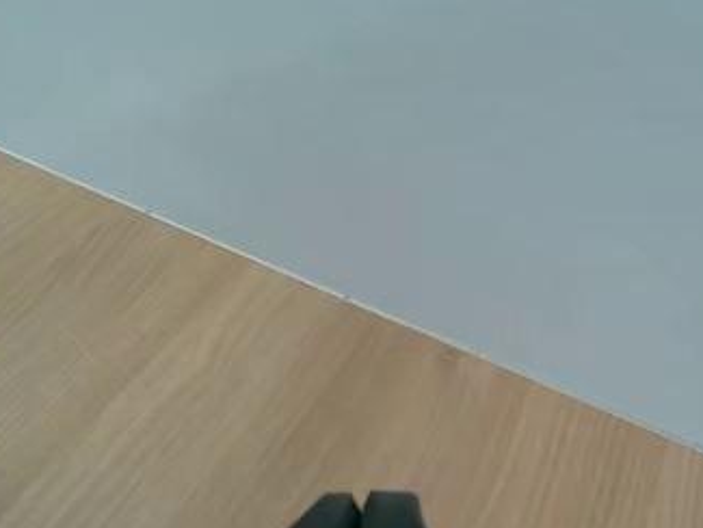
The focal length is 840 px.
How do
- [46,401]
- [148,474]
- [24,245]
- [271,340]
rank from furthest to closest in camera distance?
[24,245], [271,340], [46,401], [148,474]

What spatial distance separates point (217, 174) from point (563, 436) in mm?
242

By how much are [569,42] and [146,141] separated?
260 mm

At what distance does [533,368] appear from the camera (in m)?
0.464

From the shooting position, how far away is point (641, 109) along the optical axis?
0.345 meters

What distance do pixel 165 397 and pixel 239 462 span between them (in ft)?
0.178

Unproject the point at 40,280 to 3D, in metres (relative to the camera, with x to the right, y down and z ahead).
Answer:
(-0.170, 0.010, 0.488)

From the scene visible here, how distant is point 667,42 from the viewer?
1.061 feet

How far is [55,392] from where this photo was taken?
0.432m

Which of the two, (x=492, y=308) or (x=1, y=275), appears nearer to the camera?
(x=492, y=308)

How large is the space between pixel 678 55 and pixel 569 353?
17.9 cm

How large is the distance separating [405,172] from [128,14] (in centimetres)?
16.2

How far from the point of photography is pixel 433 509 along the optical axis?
1.309ft

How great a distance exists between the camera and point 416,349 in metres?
0.476

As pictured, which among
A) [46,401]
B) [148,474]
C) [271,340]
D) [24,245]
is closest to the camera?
[148,474]

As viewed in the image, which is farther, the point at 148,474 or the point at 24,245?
the point at 24,245

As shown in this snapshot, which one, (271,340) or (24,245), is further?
(24,245)

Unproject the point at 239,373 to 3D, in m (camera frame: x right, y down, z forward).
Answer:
(-0.058, 0.058, 0.452)

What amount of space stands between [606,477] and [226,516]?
19.2 centimetres

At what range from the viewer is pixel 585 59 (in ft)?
1.128

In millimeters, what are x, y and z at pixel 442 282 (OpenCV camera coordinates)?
(50, 10, 457)

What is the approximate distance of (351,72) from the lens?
404 millimetres

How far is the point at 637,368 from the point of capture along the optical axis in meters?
0.428
